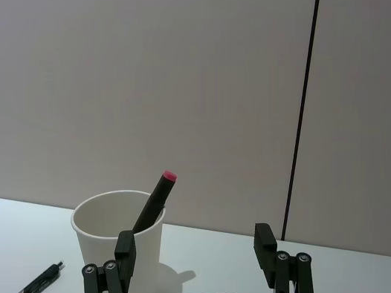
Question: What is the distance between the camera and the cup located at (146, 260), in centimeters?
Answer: 26.1 centimeters.

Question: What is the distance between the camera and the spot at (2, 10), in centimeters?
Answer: 39.3 centimeters.

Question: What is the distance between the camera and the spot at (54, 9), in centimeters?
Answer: 37.6 centimeters.

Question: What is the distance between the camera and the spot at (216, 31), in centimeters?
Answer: 34.2 centimeters.

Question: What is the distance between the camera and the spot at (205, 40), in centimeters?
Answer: 34.9 centimeters.

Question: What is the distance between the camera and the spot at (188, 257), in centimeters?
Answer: 38.3 centimeters.

